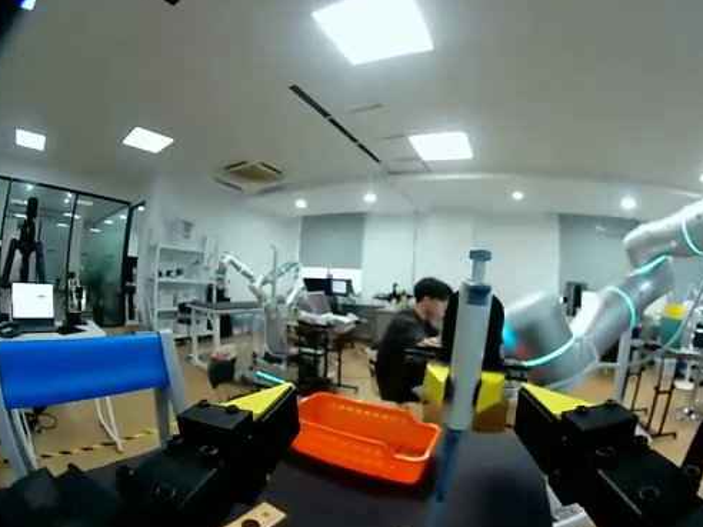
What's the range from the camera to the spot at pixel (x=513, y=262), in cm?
464.7
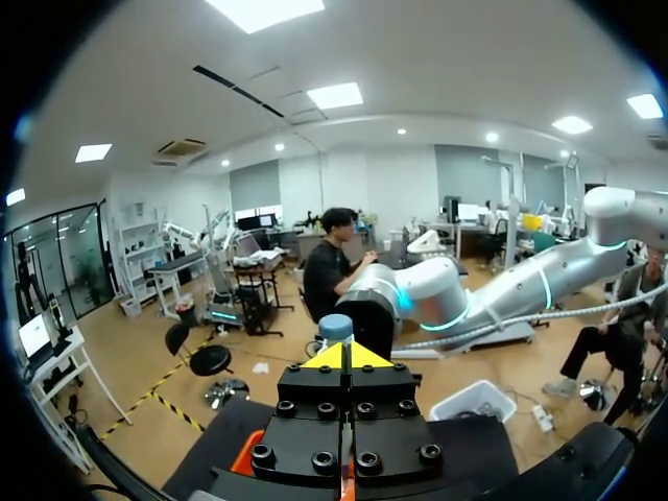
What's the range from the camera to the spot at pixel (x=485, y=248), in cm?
360.4
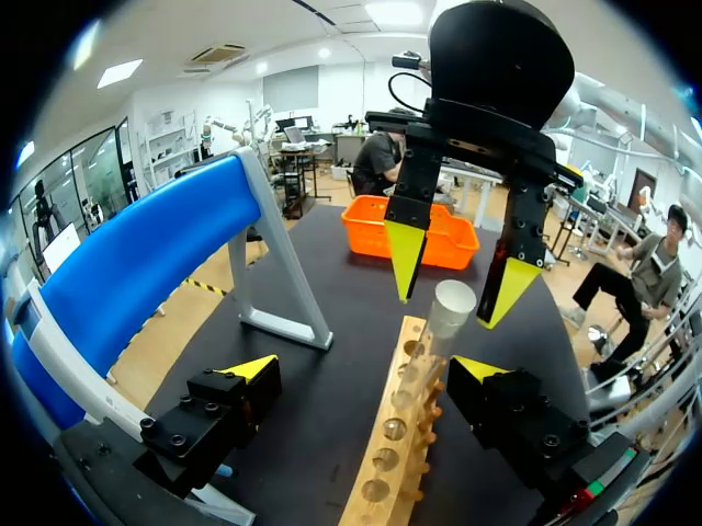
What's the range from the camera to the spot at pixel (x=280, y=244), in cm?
23.1
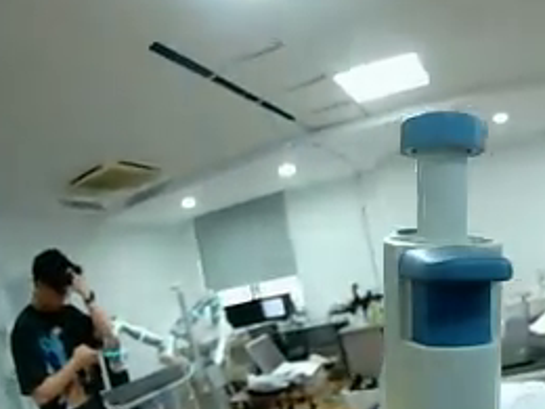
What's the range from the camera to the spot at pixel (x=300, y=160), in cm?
476.9
